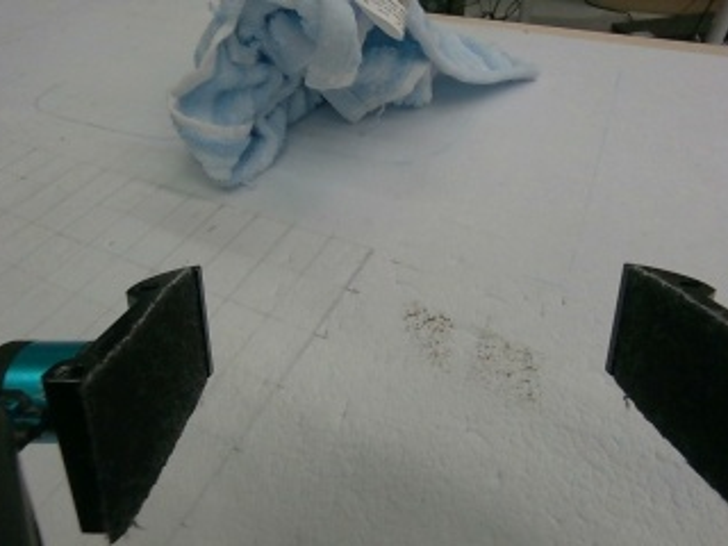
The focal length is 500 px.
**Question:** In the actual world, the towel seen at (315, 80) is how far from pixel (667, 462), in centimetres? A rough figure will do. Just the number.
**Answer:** 20

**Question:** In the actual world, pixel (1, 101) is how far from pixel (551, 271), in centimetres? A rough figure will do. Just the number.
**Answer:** 36

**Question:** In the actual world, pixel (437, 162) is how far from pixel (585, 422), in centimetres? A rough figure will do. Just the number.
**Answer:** 14

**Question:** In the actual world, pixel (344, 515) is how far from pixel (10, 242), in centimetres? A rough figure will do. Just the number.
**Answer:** 19

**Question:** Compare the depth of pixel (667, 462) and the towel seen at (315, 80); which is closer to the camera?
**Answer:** pixel (667, 462)

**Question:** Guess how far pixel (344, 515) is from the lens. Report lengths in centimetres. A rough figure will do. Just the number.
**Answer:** 13

